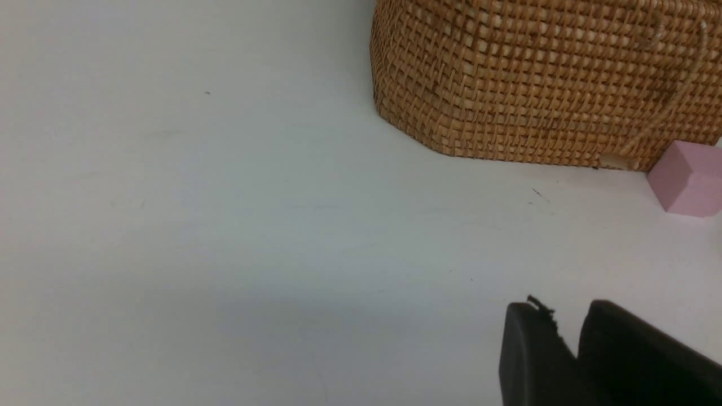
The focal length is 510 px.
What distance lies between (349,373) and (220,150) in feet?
0.51

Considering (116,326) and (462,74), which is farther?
(462,74)

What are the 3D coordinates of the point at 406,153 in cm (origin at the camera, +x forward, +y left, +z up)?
(33.0, -2.7, 3.6)

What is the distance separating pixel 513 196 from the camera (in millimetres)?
318

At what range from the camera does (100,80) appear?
32.4 centimetres

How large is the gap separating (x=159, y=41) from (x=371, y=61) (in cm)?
15.5

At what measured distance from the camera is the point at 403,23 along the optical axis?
309 millimetres

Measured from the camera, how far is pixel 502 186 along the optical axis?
32.4 centimetres

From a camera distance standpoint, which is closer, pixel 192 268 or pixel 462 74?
pixel 192 268

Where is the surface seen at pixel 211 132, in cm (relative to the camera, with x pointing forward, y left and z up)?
(31.0, 9.2, 4.7)

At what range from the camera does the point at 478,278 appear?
267 millimetres

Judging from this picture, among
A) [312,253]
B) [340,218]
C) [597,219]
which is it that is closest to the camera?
[312,253]

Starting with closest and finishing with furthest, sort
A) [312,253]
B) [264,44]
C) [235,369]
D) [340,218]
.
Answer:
1. [235,369]
2. [312,253]
3. [340,218]
4. [264,44]

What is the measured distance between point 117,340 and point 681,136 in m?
0.35

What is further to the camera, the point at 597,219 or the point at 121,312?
the point at 597,219

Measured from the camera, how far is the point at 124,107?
1.021ft

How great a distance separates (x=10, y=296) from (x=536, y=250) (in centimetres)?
25.8

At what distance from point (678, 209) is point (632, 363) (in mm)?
283

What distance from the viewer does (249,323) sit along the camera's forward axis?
225 mm

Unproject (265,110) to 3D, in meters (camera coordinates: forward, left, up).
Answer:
(0.334, 0.065, 0.065)

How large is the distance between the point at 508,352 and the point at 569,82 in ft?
0.77

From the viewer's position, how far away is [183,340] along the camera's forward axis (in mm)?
215

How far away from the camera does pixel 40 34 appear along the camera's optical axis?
34.8cm
